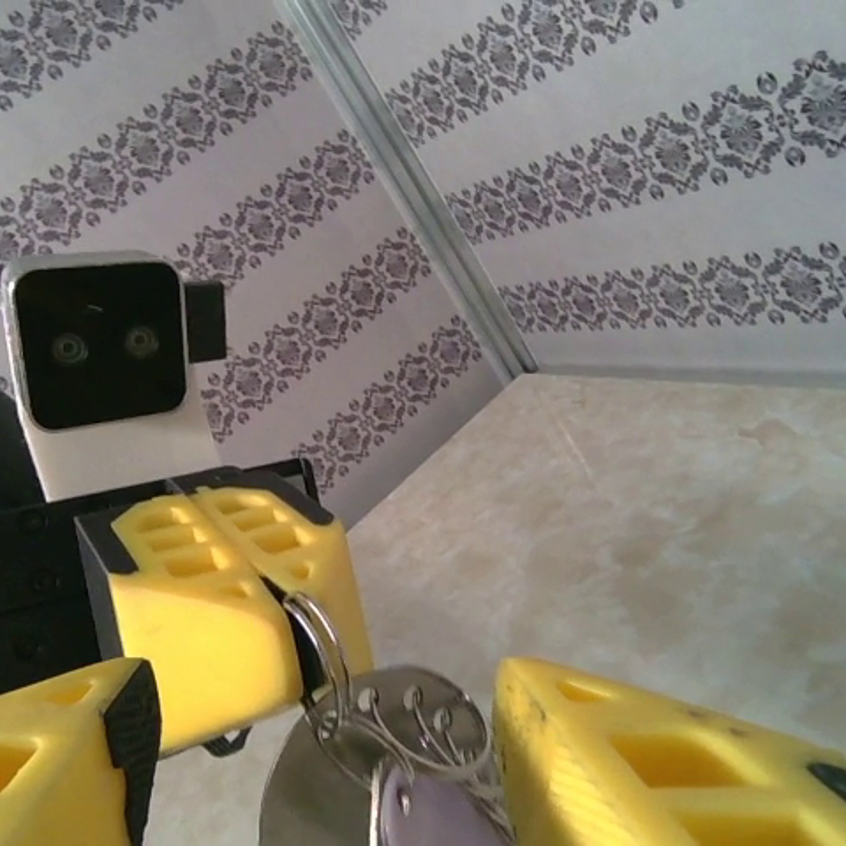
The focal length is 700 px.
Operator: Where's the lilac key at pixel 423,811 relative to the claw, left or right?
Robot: Right
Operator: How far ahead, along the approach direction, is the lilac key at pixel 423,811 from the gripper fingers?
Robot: 0.5 cm
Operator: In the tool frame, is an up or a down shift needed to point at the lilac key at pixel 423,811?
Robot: Down
